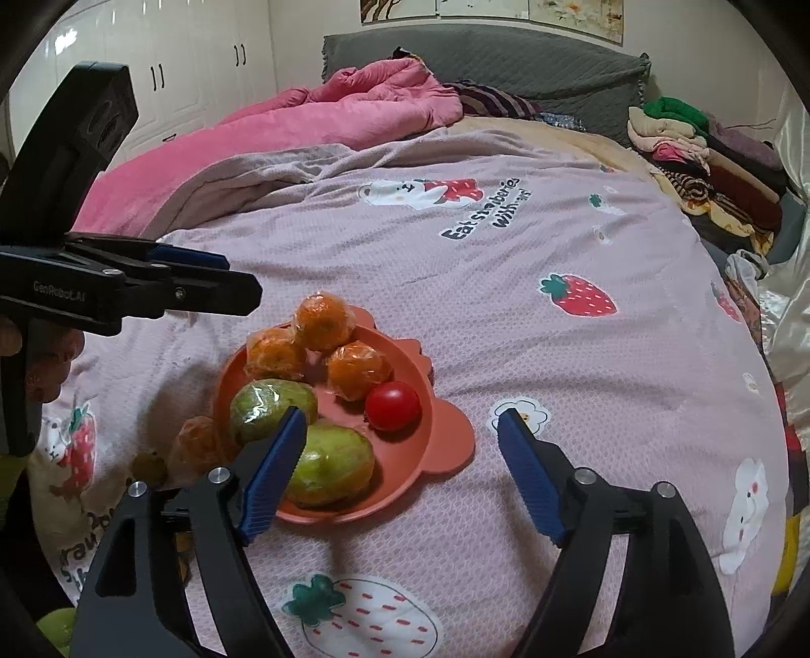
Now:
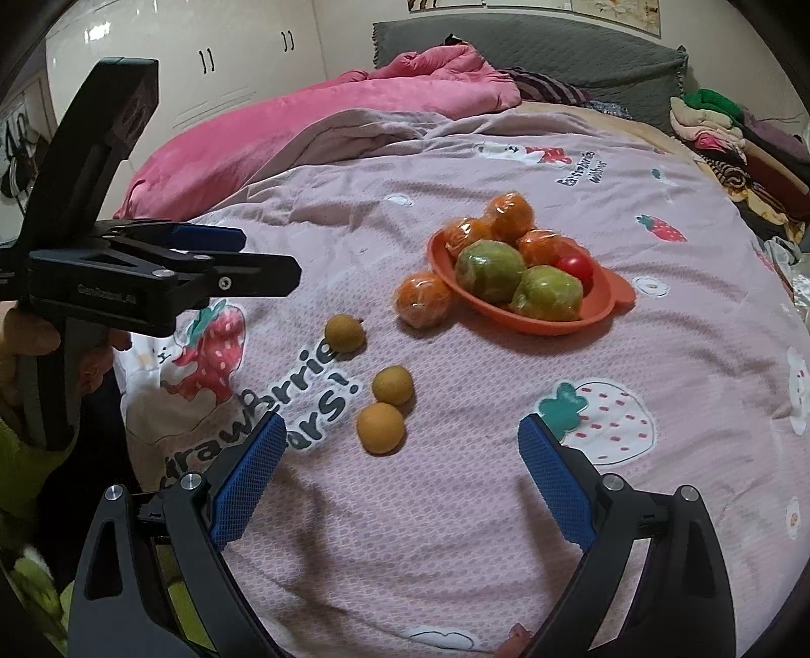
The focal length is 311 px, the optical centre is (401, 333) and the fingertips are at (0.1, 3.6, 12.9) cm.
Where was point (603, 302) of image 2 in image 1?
[411, 467]
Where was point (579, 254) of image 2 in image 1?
[406, 379]
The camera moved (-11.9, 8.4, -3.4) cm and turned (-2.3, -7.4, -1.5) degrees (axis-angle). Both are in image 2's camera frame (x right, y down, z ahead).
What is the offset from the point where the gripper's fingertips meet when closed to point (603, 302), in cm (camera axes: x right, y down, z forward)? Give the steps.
In image 1: (411, 467)
Lens distortion: too large to triangulate
Depth: about 18.3 cm
Right of the camera: about 14.1 cm
Down from the camera: about -2.1 cm
Offset = (right, down, depth) - fingertips = (14.1, -2.1, 18.3) - (0.1, 3.6, 12.9) = (14.0, -5.7, 5.4) cm
Would the fingertips close on that exact spot? no
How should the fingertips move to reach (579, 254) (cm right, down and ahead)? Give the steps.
In image 1: (406, 379)
Lens distortion: too large to triangulate
Depth: about 22.0 cm
Right of the camera: about 14.7 cm
Down from the camera: about -6.5 cm
Offset = (right, down, depth) - fingertips = (14.7, -6.5, 22.0) - (0.1, 3.6, 12.9) = (14.6, -10.1, 9.1) cm
Would the fingertips close on that exact spot? no
